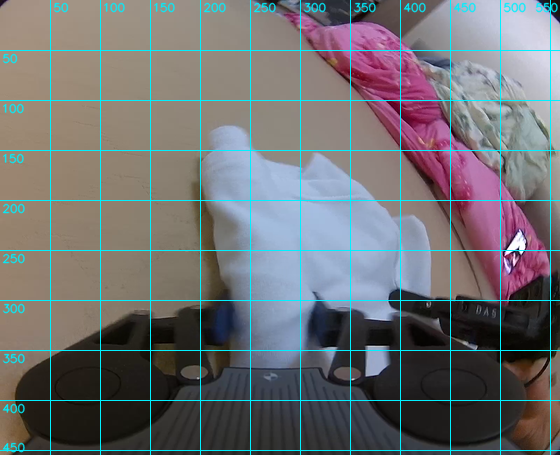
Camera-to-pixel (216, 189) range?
152 millimeters.
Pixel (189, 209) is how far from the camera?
166 millimeters.
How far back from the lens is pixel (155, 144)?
174 millimeters.
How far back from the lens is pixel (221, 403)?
50 millimeters.
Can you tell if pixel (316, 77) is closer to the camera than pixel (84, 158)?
No.
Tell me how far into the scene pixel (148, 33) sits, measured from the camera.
253 millimeters.
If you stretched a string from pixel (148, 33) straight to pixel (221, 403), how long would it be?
414 millimeters.
